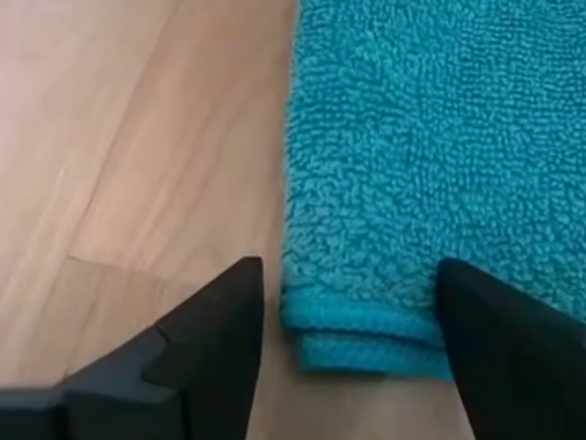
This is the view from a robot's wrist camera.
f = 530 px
Q: How far into the scene is the surface at (314,377), counting from the camera?
[a] 10.4 centimeters
[b] 6.8 centimeters
A: [a]
Q: how far away is the surface at (502,51) from the camera in this shot
[a] 13.0 centimeters
[b] 20.0 centimeters
[c] 30.8 centimeters
A: [a]
Q: What's the distance from my viewpoint to the surface at (0,323)?
[a] 22.7 centimeters
[b] 10.5 centimeters
A: [b]
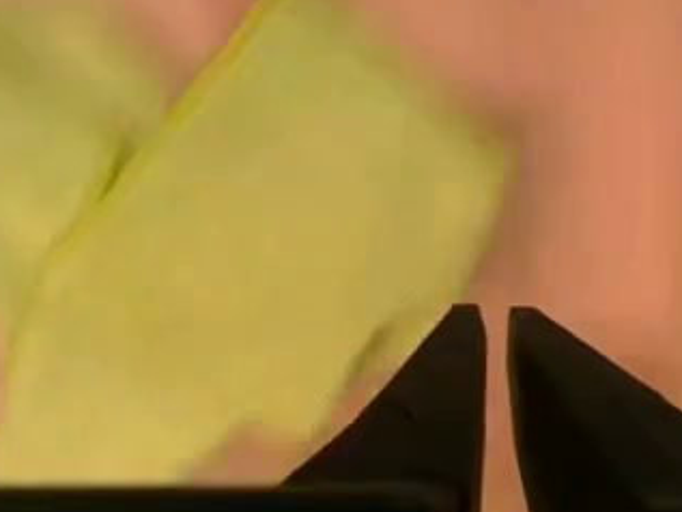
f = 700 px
Q: How far into the scene is the surface at (186,272), counting from the camera?
[a] 25.4 centimeters
[b] 17.5 centimeters
[c] 36.8 centimeters
[d] 53.4 centimeters
A: [a]
Q: how far away is the surface at (252,203) from the camera in this shot
[a] 11.2 centimeters
[b] 23.8 centimeters
A: [b]
Q: What's the distance from my viewpoint to the surface at (209,476)?
[a] 15.4 centimeters
[b] 32.4 centimeters
A: [b]
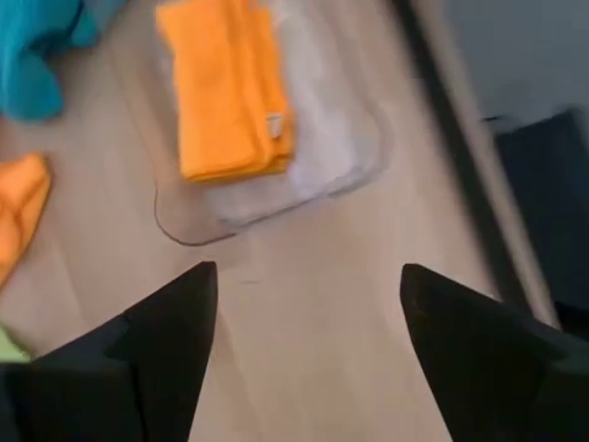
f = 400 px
Q: How far into the scene is the surface at (60,279), counting from the camera?
[a] 39.2 centimeters
[b] 275.9 centimeters
[c] 75.2 centimeters
[d] 144.0 centimeters
A: [a]
Q: how far away is the surface at (151,38) from the camera in this shot
[a] 23.1 centimeters
[b] 38.3 centimeters
A: [b]
Q: What's the distance from my viewpoint to the surface at (419,167)?
[a] 74.7 centimeters
[b] 16.9 centimeters
[c] 35.6 centimeters
A: [c]
